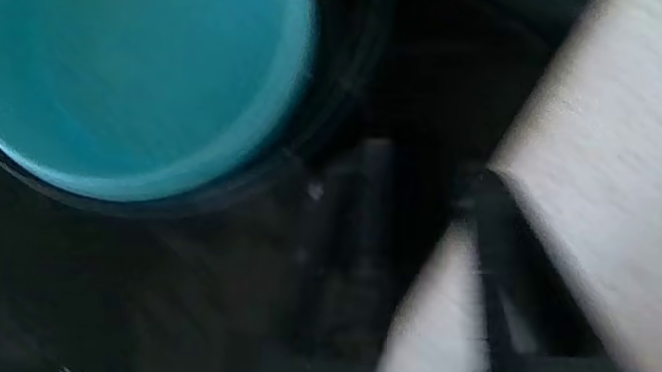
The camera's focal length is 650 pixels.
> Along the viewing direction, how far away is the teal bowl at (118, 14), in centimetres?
Around 22.7 cm.
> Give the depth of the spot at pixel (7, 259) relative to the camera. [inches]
I'd say 10.0 in.
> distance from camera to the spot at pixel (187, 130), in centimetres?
It's about 22.9 cm away.
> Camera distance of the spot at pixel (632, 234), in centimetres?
Maybe 22.9 cm.
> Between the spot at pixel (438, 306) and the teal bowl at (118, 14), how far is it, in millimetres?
Close to 155 mm.
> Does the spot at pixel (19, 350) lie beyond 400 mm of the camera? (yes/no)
no
